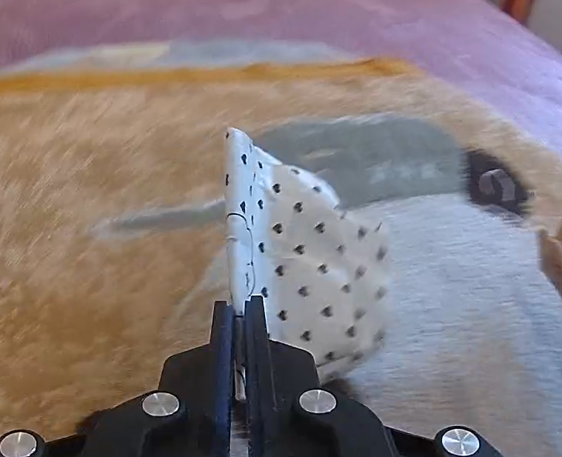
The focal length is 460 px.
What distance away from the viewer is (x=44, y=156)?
0.637 ft

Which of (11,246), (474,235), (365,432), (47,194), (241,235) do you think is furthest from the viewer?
(474,235)

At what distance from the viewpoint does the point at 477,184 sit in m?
0.25

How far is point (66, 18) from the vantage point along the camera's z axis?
74.6 cm

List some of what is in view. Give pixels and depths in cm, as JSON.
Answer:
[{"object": "heart-print pack", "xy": [308, 246], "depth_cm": 15.7}]

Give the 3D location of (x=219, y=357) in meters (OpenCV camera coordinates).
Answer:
(-0.013, 0.028, 0.095)

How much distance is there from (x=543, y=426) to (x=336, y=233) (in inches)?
4.86

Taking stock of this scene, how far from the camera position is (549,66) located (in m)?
1.13

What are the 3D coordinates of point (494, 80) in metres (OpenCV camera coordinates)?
(0.487, -0.322, 0.906)

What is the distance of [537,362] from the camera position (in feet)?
0.58

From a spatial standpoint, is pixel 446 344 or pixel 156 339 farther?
pixel 446 344

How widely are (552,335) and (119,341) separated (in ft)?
0.63

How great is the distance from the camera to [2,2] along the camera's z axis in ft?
2.60

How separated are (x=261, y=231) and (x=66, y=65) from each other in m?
0.20

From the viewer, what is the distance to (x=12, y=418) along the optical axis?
0.397 ft

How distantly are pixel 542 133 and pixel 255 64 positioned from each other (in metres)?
0.72

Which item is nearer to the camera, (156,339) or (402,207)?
(156,339)

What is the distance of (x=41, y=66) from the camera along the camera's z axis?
0.836ft
